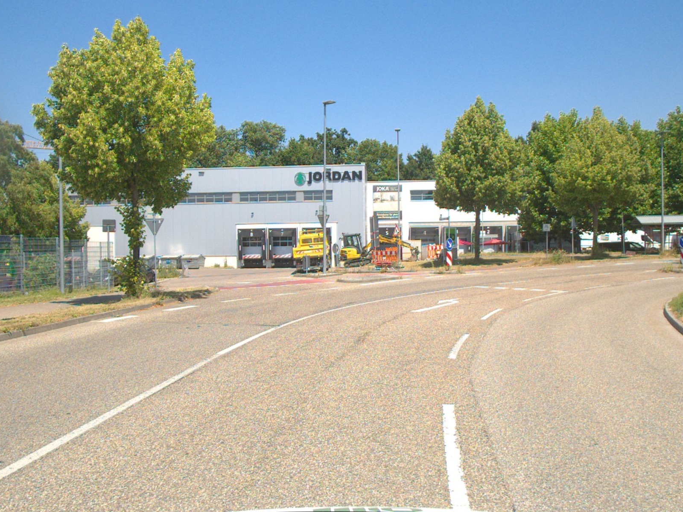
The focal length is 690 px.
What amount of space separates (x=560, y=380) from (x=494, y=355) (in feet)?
6.30

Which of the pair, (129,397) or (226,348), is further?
(226,348)

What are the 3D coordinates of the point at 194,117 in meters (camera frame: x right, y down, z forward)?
(-4.09, -3.68, 19.11)

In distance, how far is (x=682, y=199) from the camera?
5306cm

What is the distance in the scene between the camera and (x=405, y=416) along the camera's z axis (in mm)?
6466

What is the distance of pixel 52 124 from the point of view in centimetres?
1853

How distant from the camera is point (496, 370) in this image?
8826 millimetres

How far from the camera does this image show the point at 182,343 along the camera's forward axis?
443 inches

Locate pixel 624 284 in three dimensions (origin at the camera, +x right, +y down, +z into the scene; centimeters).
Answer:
(1120, 108, 2747)

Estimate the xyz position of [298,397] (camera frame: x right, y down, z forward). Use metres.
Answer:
(-0.45, 1.39, 7.15)

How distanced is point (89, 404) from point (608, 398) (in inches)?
207

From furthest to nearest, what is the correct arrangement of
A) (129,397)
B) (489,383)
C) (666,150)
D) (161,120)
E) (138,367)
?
(666,150)
(161,120)
(138,367)
(489,383)
(129,397)

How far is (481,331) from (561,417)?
257 inches

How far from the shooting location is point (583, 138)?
4550cm

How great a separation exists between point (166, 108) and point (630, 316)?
1232 centimetres

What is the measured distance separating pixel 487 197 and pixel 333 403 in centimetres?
3865

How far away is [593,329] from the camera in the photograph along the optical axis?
43.6ft

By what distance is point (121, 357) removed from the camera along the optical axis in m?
9.71

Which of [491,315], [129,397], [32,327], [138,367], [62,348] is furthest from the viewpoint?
[491,315]

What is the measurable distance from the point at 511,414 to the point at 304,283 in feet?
73.7

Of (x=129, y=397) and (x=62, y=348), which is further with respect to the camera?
(x=62, y=348)

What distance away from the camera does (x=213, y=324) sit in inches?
550

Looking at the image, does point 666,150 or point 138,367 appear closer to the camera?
point 138,367
